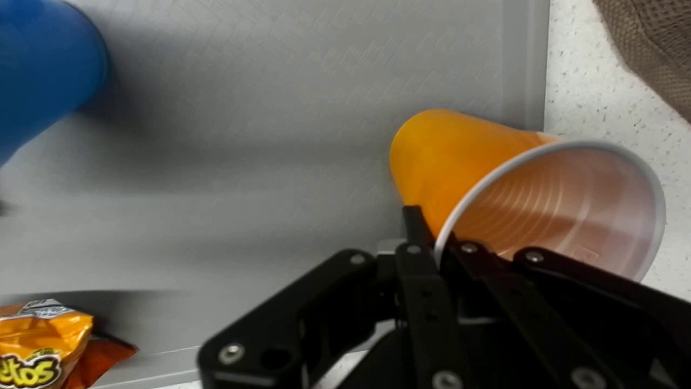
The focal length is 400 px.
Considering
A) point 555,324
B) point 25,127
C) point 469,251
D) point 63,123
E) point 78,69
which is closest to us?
point 555,324

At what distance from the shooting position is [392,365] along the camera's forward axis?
85 millimetres

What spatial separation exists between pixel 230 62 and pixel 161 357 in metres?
0.230

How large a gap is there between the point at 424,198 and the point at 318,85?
0.106 meters

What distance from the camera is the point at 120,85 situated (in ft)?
0.730

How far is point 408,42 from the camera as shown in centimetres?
22.3

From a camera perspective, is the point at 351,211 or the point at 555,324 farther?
the point at 351,211

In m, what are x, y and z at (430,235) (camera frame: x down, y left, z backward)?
(0.015, -0.030, -0.146)

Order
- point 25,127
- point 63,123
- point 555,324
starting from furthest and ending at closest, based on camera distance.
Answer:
point 63,123 > point 25,127 > point 555,324

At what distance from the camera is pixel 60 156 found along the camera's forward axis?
0.237 meters

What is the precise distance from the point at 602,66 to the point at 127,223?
0.312m

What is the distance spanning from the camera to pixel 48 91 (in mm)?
162

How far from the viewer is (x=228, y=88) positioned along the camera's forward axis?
0.227 metres

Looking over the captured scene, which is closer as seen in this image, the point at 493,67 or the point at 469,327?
the point at 469,327

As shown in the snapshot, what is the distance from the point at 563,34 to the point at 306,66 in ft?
0.489

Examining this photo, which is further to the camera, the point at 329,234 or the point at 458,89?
the point at 329,234

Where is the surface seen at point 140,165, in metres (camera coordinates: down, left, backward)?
(-0.018, 0.127, -0.242)

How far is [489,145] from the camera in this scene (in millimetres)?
146

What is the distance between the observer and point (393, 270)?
0.126 meters

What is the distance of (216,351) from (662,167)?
0.308 meters

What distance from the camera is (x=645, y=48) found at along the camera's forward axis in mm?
223

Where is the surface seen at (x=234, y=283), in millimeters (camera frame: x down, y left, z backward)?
(64, 81, -284)

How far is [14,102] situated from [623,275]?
9.50 inches
